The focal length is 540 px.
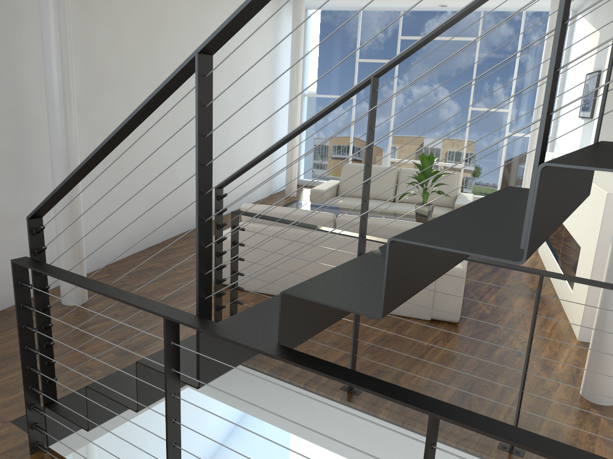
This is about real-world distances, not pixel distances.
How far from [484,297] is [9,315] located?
2.93m

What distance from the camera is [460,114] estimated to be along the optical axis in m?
7.12

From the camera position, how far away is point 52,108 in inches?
113

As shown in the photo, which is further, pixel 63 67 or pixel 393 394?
pixel 63 67

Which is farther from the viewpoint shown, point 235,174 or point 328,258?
point 328,258

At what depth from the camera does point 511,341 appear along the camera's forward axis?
295 centimetres

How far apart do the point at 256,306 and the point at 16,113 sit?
2.23 m

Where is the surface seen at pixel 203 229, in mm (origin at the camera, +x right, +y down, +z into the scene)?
(-249, 0, 1300)

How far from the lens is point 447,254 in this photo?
1340 mm

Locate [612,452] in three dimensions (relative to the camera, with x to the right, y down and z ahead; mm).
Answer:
(1166, 848, 2018)

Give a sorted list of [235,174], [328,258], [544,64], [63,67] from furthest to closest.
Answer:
[544,64]
[328,258]
[63,67]
[235,174]

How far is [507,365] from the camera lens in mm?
2663

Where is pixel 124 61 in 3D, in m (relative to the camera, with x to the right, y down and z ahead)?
(-1.29, -1.19, 3.82)

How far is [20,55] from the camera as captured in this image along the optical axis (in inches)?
116

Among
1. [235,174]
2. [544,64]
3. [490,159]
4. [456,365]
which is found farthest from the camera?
[490,159]

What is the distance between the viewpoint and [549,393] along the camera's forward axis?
2.42 metres

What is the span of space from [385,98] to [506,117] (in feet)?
5.26

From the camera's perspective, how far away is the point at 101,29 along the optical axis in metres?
3.55

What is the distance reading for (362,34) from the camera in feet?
23.8

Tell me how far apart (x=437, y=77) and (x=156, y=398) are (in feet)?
21.1

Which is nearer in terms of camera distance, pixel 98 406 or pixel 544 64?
pixel 98 406

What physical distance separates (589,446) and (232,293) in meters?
1.66

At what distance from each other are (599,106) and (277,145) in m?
3.67
